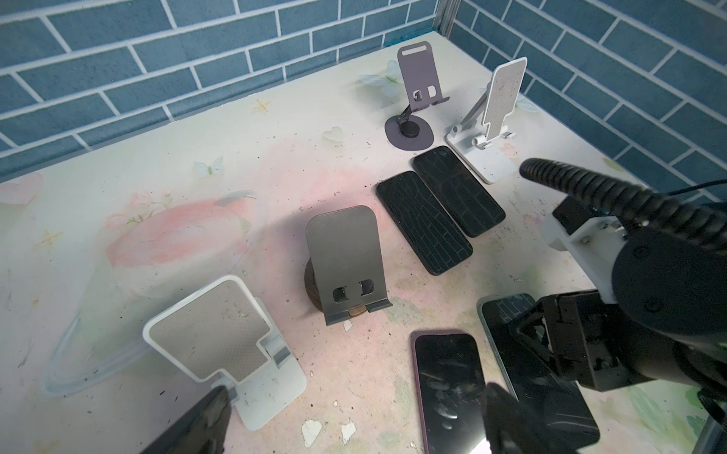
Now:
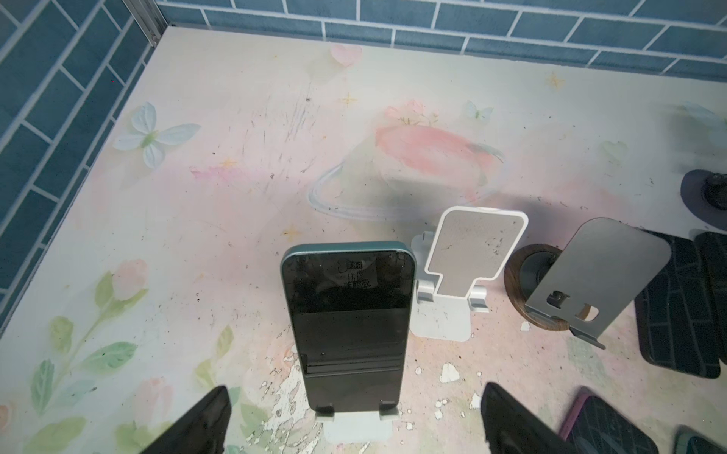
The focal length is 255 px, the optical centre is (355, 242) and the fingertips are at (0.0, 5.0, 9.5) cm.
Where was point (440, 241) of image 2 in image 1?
[178, 355]
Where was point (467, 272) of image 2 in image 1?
[241, 348]
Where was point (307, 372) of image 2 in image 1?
out of view
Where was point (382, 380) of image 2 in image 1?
out of view
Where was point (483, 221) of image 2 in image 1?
[196, 310]
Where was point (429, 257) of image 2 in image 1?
[187, 371]
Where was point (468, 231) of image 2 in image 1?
[192, 326]
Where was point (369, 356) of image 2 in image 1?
out of view
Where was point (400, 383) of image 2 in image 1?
out of view
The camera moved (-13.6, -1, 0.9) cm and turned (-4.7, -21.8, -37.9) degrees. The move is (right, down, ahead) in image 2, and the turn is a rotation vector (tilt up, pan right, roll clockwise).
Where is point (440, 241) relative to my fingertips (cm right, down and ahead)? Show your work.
Same point in image 1: (178, 355)
Lens distortion: small
Corrected for the turn = (178, 355) rotated by (4.7, 21.8, 37.9) degrees = (274, 236)
Disparity in x = 274 - 440 = -166 px
Pixels from centre = 274 - 355 = -81 px
Depth = (focal length * move right - pixels from centre * move ahead) / disparity = (255 * (-13.6) - (-81) * 0.9) / (-166) = (-3468 - (-72.9)) / (-166) = -3395.1 / (-166) = 20.5 cm
Right of the camera = (x - centre x) * depth / focal length = (440 - 355) * 20.5 / 255 = 6.8 cm
Down from the camera = (y - centre y) * depth / focal length = (241 - 242) * 20.5 / 255 = -0.1 cm
Offset = (right, down, depth) - fingertips = (6.8, -0.1, 20.5) - (0.0, 5.0, 9.5) = (6.8, -5.1, 11.0) cm
Between the fingers? no
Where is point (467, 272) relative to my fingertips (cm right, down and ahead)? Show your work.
Same point in image 1: (241, 348)
Lens distortion: small
Corrected for the turn = (241, 348) rotated by (4.7, 21.8, 37.9) degrees = (312, 264)
Disparity in x = 312 - 467 = -155 px
Pixels from centre = 312 - 355 = -43 px
Depth = (focal length * move right - pixels from centre * move ahead) / disparity = (255 * (-13.6) - (-43) * 0.9) / (-155) = (-3468 - (-38.7)) / (-155) = -3429.3 / (-155) = 22.1 cm
Right of the camera = (x - centre x) * depth / focal length = (467 - 355) * 22.1 / 255 = 9.7 cm
Down from the camera = (y - centre y) * depth / focal length = (272 - 242) * 22.1 / 255 = 2.6 cm
Offset = (right, down, depth) - fingertips = (9.7, 2.6, 22.1) - (0.0, 5.0, 9.5) = (9.7, -2.4, 12.6) cm
Between the fingers? no
